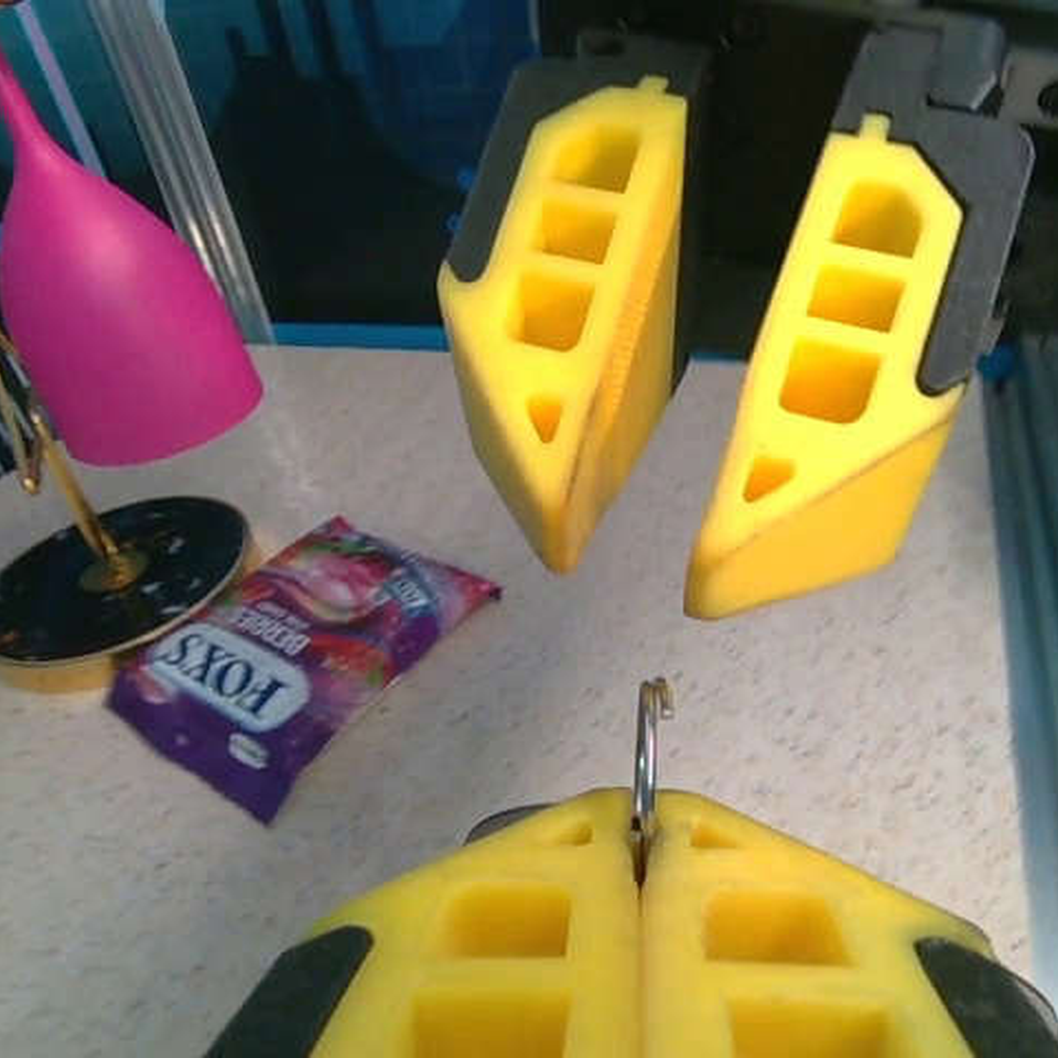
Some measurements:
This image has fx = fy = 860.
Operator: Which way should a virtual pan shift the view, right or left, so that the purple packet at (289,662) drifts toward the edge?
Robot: right
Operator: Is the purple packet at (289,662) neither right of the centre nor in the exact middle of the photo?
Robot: yes
